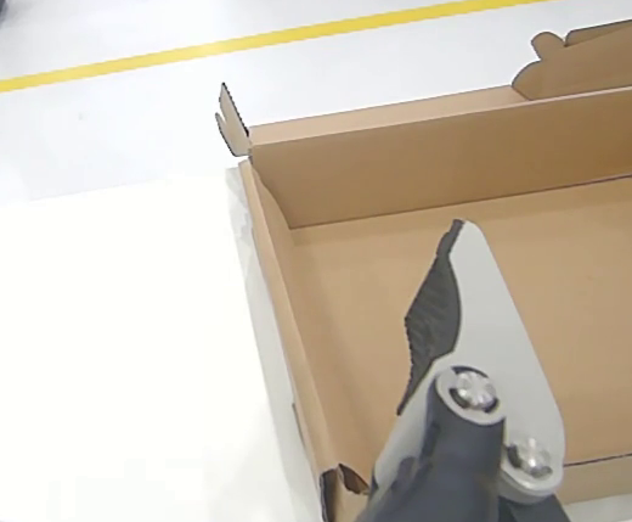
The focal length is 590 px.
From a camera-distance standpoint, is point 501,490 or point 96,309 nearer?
point 501,490

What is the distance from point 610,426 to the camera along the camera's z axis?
33.3 centimetres

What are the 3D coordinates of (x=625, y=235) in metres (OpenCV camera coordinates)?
(0.192, -0.018, 0.430)

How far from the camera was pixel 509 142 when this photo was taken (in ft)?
1.429

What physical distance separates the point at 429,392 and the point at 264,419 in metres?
0.262

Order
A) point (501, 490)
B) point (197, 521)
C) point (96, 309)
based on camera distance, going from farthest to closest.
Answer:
1. point (96, 309)
2. point (197, 521)
3. point (501, 490)

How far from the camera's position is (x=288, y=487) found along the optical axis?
31.4cm

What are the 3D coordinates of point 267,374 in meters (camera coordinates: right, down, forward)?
(-0.028, 0.067, 0.358)

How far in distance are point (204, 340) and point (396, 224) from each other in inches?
6.19

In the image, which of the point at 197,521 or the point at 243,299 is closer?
the point at 197,521

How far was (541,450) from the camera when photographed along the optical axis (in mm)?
93

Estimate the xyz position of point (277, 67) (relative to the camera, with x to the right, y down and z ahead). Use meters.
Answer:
(-0.112, -0.625, 1.883)

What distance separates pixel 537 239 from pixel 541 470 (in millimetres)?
354

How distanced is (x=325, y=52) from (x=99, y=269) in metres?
1.698

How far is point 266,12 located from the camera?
2.136m

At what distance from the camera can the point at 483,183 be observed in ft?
1.464

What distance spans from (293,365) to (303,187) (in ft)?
0.560

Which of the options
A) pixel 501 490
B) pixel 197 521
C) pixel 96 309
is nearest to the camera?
pixel 501 490

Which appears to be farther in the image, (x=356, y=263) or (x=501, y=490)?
(x=356, y=263)

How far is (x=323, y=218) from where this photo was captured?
0.429m

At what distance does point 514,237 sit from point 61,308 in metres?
0.305

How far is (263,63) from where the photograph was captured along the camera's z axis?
189.4 cm

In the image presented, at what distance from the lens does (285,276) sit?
1.029 ft
